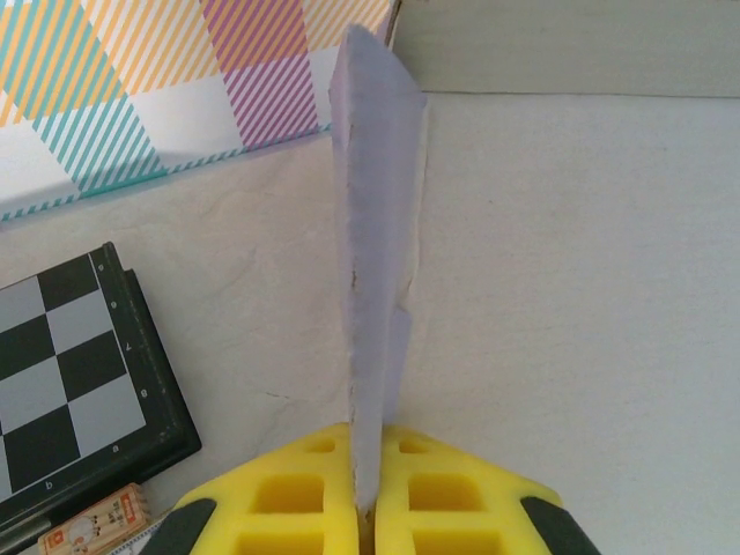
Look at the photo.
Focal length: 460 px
How far must I push the gripper forward so the fingertips line up with the checkerboard located at (x=90, y=399)?
A: 31cm B: 16cm C: 59cm D: 112cm
B

How big is the sideways gap from the hand to the checkerboard located at (x=90, y=399), and which way?
A: left 18cm B: right 18cm
A

